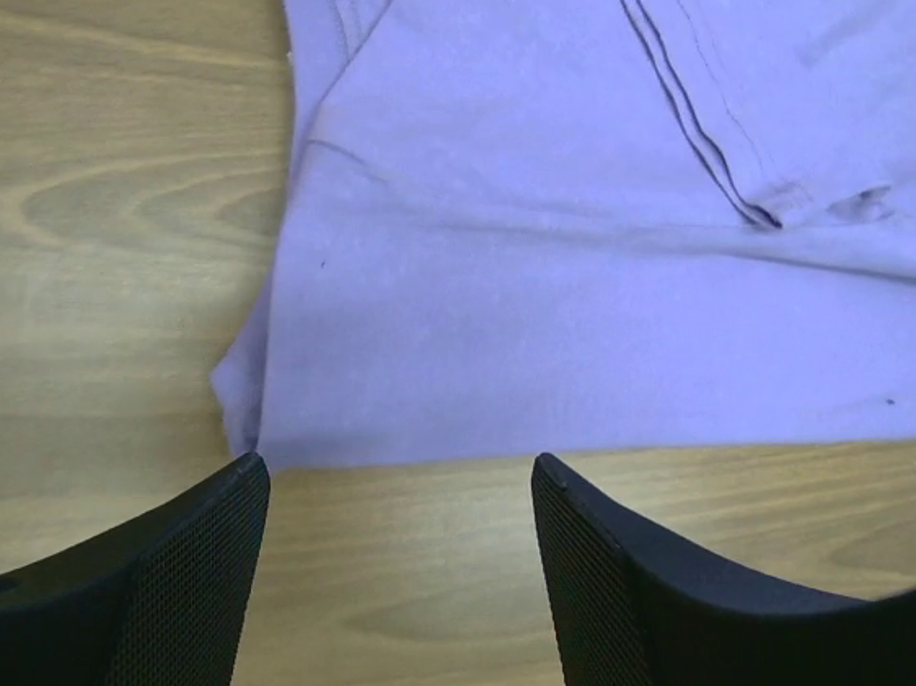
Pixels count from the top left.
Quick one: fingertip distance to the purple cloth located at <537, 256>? Around 11.6 centimeters
